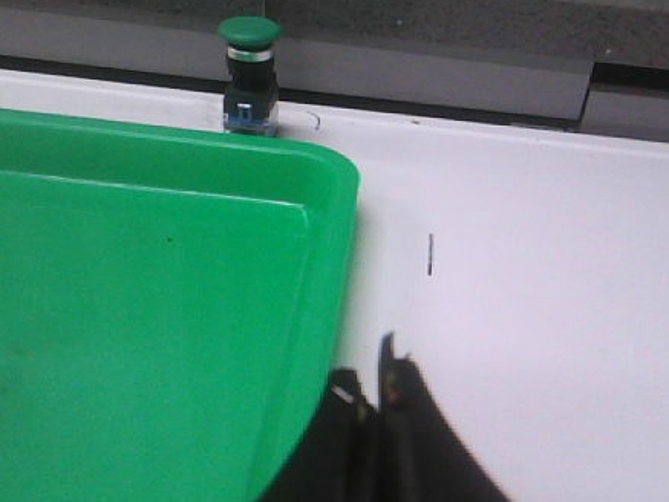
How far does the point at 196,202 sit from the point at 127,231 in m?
0.043

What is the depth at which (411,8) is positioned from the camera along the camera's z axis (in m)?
0.488

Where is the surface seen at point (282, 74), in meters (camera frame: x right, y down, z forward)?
(-0.037, -0.126, 0.532)

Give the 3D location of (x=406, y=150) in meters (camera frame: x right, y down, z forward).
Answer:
(0.048, -0.066, 0.494)

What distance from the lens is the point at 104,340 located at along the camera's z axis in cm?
33.2

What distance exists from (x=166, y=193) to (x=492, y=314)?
19.4 centimetres

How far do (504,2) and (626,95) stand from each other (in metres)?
0.115

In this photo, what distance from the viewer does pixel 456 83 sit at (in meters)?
0.529

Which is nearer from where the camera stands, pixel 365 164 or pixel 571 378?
pixel 571 378

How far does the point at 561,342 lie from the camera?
0.351 meters

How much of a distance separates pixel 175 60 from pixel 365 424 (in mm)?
488

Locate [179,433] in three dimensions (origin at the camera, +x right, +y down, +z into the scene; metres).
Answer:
(-0.059, 0.069, 0.293)

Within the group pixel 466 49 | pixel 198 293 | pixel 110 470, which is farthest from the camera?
pixel 466 49

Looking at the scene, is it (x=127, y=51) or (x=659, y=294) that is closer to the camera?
(x=659, y=294)

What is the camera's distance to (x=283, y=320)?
1.140 ft

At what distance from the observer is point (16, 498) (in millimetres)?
268

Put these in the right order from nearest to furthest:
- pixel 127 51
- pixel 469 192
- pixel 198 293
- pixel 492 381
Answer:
pixel 492 381
pixel 198 293
pixel 469 192
pixel 127 51

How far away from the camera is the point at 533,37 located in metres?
0.487

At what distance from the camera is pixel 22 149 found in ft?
1.409

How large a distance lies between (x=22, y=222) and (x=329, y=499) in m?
0.361

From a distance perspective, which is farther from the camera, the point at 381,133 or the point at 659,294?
the point at 381,133

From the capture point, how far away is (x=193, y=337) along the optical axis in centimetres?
33.5

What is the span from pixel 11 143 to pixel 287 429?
0.859 ft
